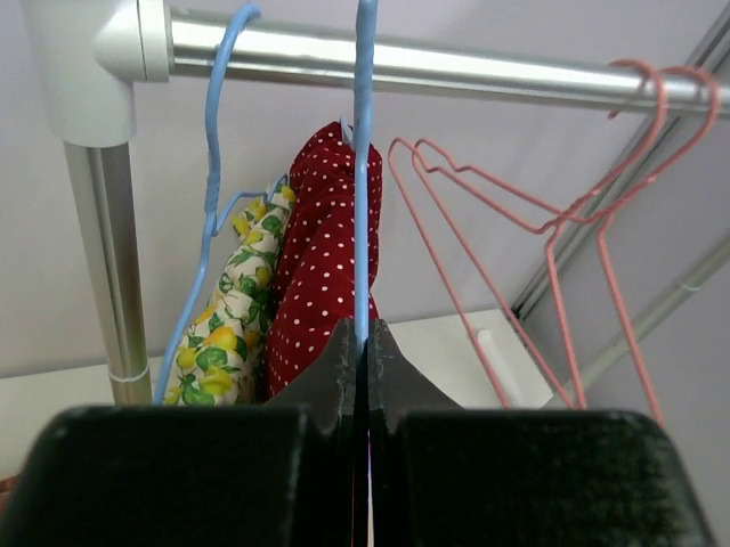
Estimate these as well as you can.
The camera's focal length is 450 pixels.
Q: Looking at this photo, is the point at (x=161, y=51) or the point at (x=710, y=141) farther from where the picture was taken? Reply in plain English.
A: I'd go with the point at (x=710, y=141).
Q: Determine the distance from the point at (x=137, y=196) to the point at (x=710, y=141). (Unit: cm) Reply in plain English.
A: Around 69 centimeters.
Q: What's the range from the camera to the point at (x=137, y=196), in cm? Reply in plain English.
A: Close to 45 centimeters.
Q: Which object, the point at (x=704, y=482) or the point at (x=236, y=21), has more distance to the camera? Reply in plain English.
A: I think the point at (x=704, y=482).
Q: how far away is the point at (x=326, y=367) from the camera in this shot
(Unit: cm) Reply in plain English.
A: Approximately 10 centimeters.
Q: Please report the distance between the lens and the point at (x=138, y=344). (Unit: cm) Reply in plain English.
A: I'd estimate 24 centimeters.
